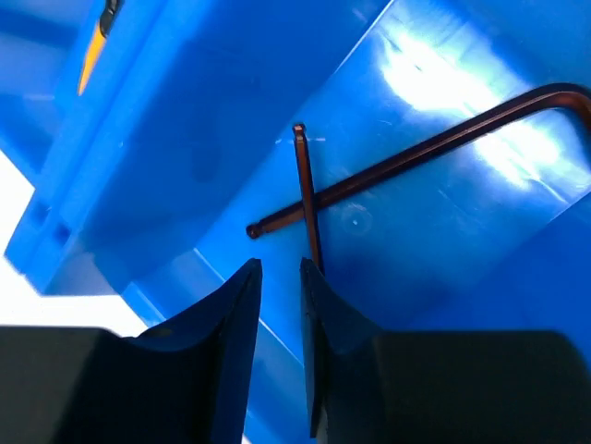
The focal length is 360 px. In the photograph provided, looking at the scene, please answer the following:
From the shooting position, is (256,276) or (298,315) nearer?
(256,276)

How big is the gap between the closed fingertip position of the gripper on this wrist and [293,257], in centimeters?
7.1

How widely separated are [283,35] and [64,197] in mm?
96

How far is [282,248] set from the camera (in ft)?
0.725

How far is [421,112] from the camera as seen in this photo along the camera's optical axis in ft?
0.586

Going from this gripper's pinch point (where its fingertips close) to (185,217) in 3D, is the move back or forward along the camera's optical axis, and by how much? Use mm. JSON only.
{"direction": "forward", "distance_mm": 41}

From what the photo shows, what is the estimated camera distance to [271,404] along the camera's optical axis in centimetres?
20.1

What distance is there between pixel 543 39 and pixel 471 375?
0.180 meters

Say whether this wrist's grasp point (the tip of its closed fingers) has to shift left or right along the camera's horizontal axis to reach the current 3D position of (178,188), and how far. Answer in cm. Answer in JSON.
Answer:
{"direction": "left", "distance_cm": 4.6}

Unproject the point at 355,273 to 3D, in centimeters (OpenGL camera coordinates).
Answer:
(3.4, -2.6, -20.9)

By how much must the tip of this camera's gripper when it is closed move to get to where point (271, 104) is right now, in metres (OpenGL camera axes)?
(-0.005, 0.074, -0.018)

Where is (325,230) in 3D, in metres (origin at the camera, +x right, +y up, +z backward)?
(0.017, -0.002, -0.209)

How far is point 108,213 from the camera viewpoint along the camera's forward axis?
13.2cm

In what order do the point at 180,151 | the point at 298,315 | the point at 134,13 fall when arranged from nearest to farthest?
1. the point at 134,13
2. the point at 180,151
3. the point at 298,315

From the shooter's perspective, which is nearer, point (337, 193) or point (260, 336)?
point (337, 193)

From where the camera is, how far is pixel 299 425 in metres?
0.203

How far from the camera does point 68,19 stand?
0.739ft

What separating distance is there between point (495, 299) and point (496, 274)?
0.021 m

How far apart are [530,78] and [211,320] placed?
170 mm

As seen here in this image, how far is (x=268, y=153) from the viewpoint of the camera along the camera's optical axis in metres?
0.209

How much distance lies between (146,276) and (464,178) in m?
0.180

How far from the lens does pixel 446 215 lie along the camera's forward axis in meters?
0.185

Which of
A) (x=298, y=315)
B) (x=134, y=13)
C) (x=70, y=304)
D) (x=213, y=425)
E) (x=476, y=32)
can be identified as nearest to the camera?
(x=213, y=425)

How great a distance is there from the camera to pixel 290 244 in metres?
0.219

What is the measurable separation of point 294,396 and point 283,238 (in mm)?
95

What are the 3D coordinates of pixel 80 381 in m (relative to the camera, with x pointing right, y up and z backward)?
(-0.020, -0.015, -0.034)

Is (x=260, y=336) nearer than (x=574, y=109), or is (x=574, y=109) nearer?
(x=574, y=109)
